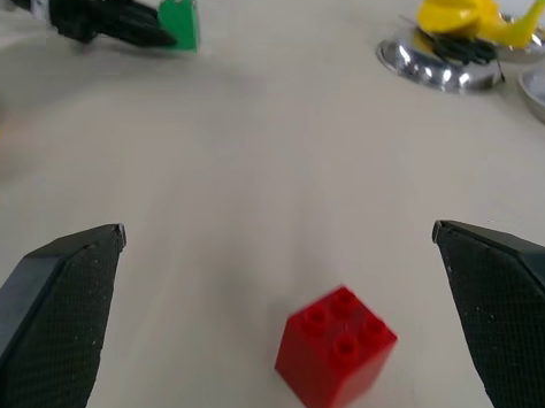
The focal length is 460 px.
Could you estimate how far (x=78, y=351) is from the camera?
7.6 cm

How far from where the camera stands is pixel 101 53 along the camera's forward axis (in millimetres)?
422

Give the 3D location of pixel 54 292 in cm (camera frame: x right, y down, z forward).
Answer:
(-3.3, 1.3, 6.7)

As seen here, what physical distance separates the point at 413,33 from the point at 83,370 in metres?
0.551

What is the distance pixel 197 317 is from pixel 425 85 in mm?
362

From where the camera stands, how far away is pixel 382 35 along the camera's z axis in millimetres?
570

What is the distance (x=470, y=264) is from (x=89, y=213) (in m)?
0.220

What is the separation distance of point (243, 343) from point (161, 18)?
334 millimetres

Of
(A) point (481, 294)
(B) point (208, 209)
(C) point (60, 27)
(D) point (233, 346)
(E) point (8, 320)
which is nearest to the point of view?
(E) point (8, 320)

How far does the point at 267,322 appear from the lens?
216 mm

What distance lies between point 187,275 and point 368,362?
0.102 m

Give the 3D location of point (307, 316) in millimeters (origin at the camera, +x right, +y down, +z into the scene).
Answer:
(13, 43, 176)

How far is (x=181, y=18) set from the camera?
1.402ft

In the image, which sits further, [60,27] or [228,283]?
[60,27]

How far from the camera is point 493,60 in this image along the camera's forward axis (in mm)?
492

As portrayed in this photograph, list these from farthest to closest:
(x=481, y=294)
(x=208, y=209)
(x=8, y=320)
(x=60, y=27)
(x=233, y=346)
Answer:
(x=60, y=27)
(x=208, y=209)
(x=233, y=346)
(x=481, y=294)
(x=8, y=320)

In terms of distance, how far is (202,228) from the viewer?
0.852 feet

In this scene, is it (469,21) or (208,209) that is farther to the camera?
(469,21)

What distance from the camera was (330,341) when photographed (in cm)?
17.2

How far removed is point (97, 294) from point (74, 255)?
1.3 centimetres

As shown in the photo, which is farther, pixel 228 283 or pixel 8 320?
pixel 228 283

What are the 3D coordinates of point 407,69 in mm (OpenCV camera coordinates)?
(143, -142, 483)

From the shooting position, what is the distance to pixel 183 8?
42.4 cm
